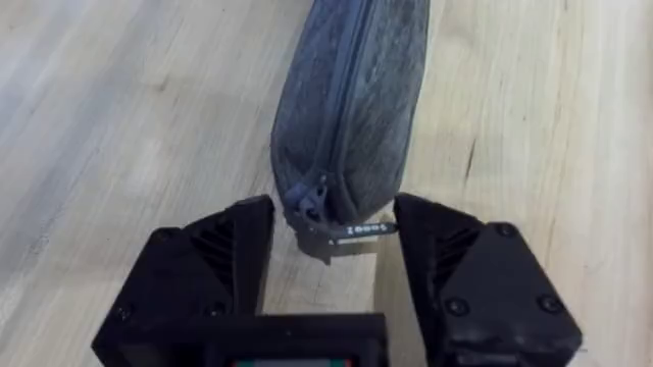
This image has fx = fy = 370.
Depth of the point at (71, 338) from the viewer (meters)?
Roughly 0.195 meters from the viewpoint.
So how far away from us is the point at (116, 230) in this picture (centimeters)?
21.3 centimeters, roughly.
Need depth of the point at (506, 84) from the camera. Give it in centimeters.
The point at (506, 84) sits about 28.0 centimeters away.
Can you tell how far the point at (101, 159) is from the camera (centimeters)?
It's 22.3 centimeters away.
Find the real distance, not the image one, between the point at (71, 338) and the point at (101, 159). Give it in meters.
~0.100 meters
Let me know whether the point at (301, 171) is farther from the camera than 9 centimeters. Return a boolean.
true
